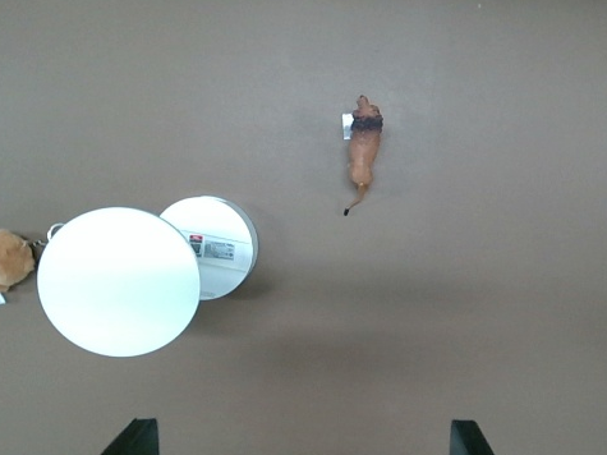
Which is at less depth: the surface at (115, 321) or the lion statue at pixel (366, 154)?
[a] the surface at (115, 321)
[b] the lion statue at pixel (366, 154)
a
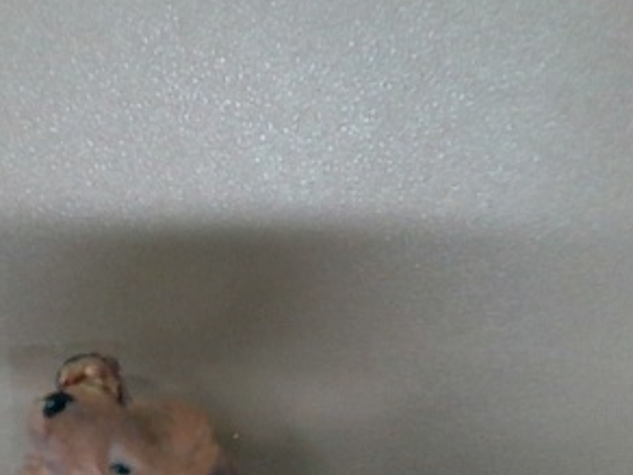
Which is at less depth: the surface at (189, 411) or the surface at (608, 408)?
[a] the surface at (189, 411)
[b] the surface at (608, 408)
a
